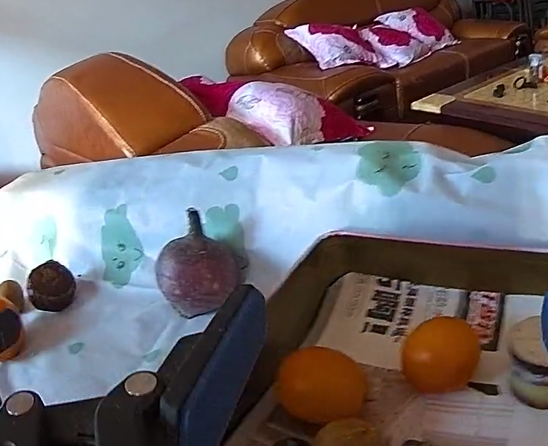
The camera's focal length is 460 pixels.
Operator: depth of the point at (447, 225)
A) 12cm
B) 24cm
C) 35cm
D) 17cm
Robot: B
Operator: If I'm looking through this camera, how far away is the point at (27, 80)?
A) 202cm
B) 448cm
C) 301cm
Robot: A
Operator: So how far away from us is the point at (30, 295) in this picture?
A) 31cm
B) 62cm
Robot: A
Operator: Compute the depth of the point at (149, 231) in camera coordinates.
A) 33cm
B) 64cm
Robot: A
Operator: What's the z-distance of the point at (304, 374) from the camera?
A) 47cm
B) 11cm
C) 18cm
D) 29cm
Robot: C
